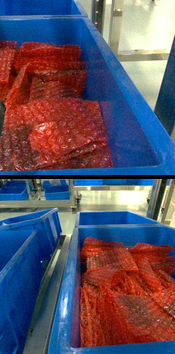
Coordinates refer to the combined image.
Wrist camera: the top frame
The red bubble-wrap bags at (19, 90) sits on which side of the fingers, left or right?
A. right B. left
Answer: B.
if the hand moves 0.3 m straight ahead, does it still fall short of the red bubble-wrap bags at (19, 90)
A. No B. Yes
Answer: A.
